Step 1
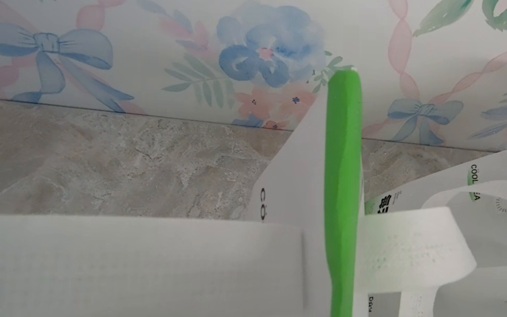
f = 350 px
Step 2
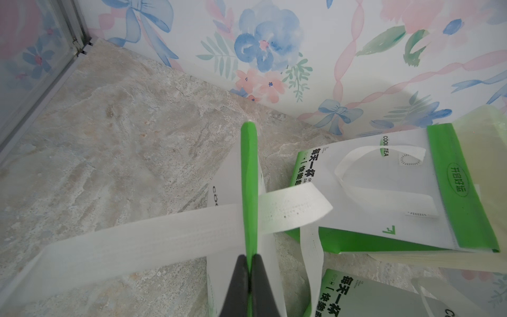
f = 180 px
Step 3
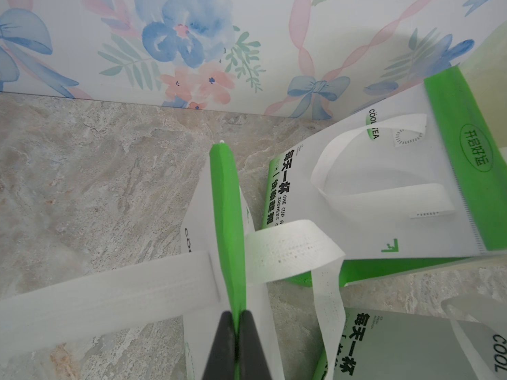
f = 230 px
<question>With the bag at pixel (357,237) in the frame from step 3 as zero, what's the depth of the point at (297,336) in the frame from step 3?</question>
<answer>10.3 centimetres.</answer>
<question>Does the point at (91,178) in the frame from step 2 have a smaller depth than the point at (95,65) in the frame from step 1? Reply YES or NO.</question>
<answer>YES.</answer>
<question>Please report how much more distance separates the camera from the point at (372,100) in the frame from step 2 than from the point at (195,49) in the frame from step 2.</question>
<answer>9.3 centimetres.</answer>
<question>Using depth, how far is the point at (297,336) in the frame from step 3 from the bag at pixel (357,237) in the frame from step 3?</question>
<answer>19.6 centimetres.</answer>
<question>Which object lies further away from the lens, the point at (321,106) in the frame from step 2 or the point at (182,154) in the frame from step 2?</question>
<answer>The point at (321,106) in the frame from step 2.</answer>
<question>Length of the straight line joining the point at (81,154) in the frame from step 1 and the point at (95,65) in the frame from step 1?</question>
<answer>11.4 centimetres.</answer>
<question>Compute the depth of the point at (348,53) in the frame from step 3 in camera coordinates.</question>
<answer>47.4 centimetres.</answer>
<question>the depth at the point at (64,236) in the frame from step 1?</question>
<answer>9.9 centimetres.</answer>
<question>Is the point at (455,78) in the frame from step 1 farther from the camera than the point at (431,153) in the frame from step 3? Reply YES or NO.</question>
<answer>YES.</answer>
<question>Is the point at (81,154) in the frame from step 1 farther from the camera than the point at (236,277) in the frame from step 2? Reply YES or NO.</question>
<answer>YES.</answer>
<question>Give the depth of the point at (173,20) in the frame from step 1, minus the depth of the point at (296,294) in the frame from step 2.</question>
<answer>12.1 centimetres.</answer>
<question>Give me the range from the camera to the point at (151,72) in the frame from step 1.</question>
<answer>54.2 centimetres.</answer>
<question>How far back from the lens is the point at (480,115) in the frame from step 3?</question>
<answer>23.8 centimetres.</answer>
